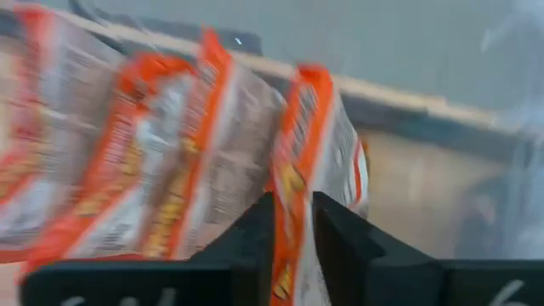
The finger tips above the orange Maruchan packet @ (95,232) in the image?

Yes.

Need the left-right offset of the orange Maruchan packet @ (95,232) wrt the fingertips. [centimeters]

About 9.6 cm to the left.

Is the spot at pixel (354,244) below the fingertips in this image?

Yes.

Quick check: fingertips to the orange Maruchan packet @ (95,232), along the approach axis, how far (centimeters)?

Roughly 1.6 cm.

